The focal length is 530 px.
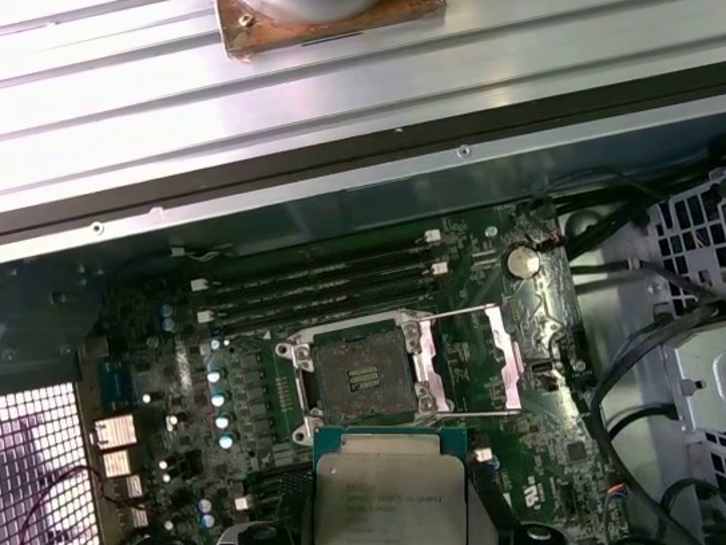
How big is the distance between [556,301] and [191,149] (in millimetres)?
264

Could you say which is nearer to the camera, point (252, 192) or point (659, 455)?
point (252, 192)

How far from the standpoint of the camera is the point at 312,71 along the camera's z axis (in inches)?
14.68

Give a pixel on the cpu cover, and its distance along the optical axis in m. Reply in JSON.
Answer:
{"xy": [476, 360], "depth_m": 0.335}

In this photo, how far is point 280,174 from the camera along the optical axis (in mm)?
195

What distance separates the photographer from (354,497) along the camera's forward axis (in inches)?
5.98

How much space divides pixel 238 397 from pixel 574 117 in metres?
0.25

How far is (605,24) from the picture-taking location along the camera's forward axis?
0.37m

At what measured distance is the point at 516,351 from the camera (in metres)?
0.34

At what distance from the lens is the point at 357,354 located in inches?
13.13

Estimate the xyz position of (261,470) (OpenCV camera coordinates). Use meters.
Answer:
(-0.063, 0.123, 0.326)

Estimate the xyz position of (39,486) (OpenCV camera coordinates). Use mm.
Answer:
(-158, 104, 252)

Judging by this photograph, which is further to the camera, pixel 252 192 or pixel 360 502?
pixel 252 192

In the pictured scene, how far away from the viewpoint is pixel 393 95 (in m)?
0.37

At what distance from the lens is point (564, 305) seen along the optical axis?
338 mm

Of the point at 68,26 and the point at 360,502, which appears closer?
the point at 360,502

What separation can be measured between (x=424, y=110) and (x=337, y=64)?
0.226 ft

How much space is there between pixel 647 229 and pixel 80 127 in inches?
15.47
